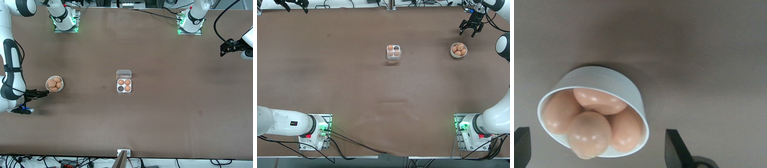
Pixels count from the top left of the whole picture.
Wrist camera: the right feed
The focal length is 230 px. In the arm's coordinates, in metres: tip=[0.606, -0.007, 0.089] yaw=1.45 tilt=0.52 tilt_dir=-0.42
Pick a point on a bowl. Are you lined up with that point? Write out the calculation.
Bowl: at (602, 78)
Going straight down, the gripper lands at: (618, 57)
Error right in the image ≈ -0.011 m
Error up in the image ≈ -0.007 m
Image right, in the arm's axes = (cos(yaw), sin(yaw)) = (cos(1.45), sin(1.45)) = (0.121, 0.993)
Image up, in the arm's axes = (-sin(yaw), cos(yaw)) = (-0.993, 0.121)
Move = error right · image right + error up · image up = -0.011 · (0.121, 0.993) + (-0.007) · (-0.993, 0.121) = (0.006, -0.012) m
New position = tip + move = (0.606, -0.007) + (0.006, -0.012) = (0.612, -0.019) m
Distance to move = √(0.006² + (-0.012)²) = 0.013 m
Lined up (within 0.02 m)? 0.013 < 0.02, so yes
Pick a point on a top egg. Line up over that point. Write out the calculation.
Top egg: at (588, 133)
Going straight down, the gripper lands at: (618, 57)
Error right in the image ≈ -0.017 m
Error up in the image ≈ -0.038 m
Image right, in the arm's axes = (cos(yaw), sin(yaw)) = (cos(1.45), sin(1.45)) = (0.121, 0.993)
Image up, in the arm's axes = (-sin(yaw), cos(yaw)) = (-0.993, 0.121)
Move = error right · image right + error up · image up = -0.017 · (0.121, 0.993) + (-0.038) · (-0.993, 0.121) = (0.036, -0.021) m
New position = tip + move = (0.606, -0.007) + (0.036, -0.021) = (0.642, -0.028) m
Distance to move = √(0.036² + (-0.021)²) = 0.042 m
Lined up before the move (within 0.02 m)? 0.042 ≥ 0.02, so no
